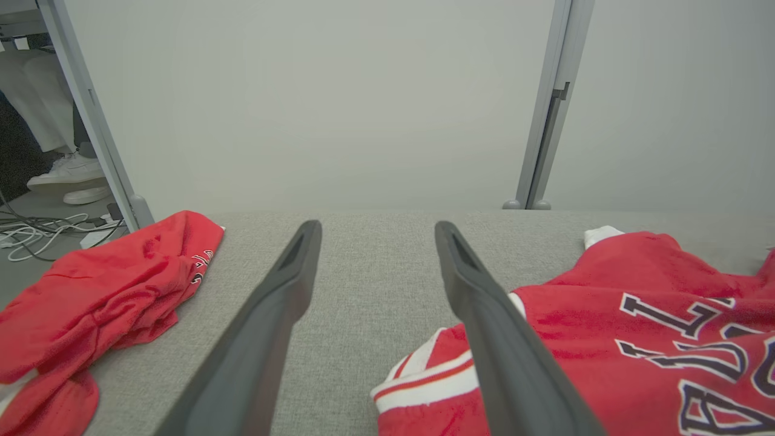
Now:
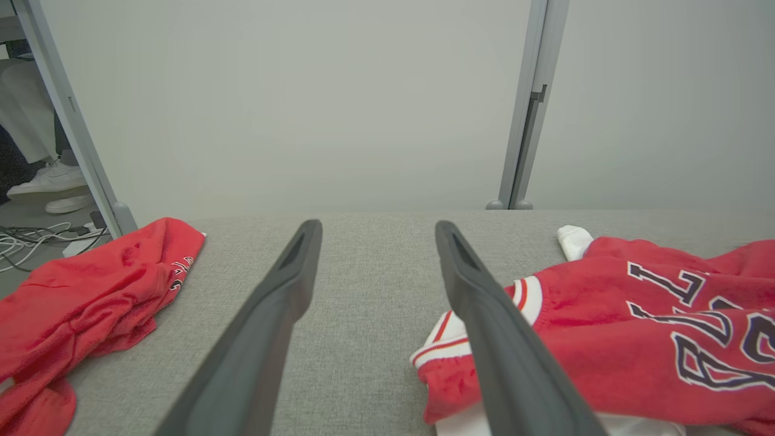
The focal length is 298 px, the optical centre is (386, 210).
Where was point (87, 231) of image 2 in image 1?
[104, 222]
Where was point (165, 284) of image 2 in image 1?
[187, 278]
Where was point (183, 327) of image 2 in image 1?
[205, 321]
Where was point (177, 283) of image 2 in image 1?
[197, 277]
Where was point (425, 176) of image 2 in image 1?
[441, 174]
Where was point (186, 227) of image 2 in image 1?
[205, 221]
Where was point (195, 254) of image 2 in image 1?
[215, 248]
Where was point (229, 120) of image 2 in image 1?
[246, 115]
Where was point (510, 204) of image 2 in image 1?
[527, 204]
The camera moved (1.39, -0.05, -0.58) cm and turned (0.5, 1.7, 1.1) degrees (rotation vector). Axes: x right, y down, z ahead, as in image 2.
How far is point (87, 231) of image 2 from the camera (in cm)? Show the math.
Match in image 1: (104, 222)
Lens distortion: too large to triangulate
Estimated depth ≈ 106.8 cm
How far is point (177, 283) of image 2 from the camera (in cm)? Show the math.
Match in image 1: (197, 277)
Lens distortion: small
Without the rotation = (197, 277) rotated by (-0.5, -1.7, -1.1) degrees = (185, 285)
Disparity in x = 185 - 177 = 8 px, too small to triangulate
Estimated depth ≈ 28.0 cm
